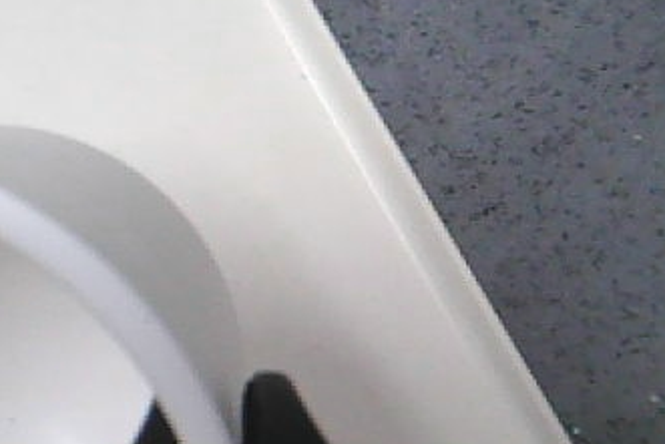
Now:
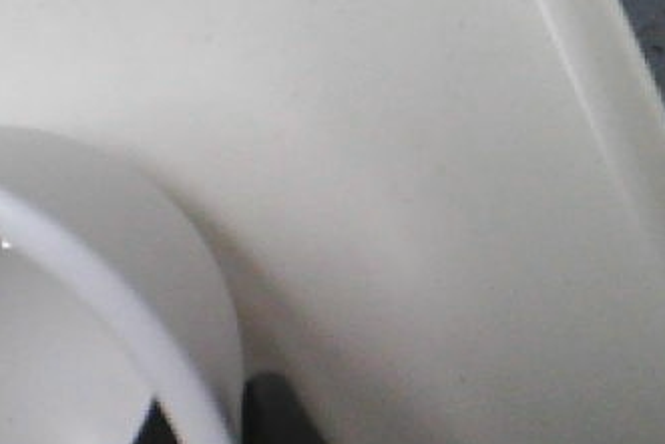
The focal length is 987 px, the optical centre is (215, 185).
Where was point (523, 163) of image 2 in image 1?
[335, 225]
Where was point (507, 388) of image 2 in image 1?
[343, 376]
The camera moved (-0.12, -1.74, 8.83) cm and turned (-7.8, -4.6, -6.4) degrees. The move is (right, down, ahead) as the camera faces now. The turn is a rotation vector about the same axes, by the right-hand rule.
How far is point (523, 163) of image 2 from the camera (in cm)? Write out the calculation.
Same point in image 1: (335, 225)
Lens distortion: small
Without the rotation = (335, 225) rotated by (7.8, 4.6, 6.4) degrees = (419, 108)
Disparity in x = 419 - 523 = -104 px
Pixels from centre = 419 - 215 = 204 px
Depth = (focal length · move right - pixels from centre · move ahead) / disparity = (987 · (-0.12) - 204 · 8.83) / (-104) = (-118.44 - 1801.32) / (-104) = -1919.76 / (-104) = 18.5 cm
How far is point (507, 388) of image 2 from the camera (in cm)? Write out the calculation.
Same point in image 1: (343, 376)
Lens distortion: small
Without the rotation = (343, 376) rotated by (7.8, 4.6, 6.4) degrees = (407, 258)
Disparity in y = 258 - 388 = -130 px
Pixels from centre = 258 - 185 = 73 px
Depth = (focal length · move down - pixels from centre · move ahead) / disparity = (987 · (-1.74) - 73 · 8.83) / (-130) = (-1717.38 - 644.59) / (-130) = -2361.97 / (-130) = 18.2 cm
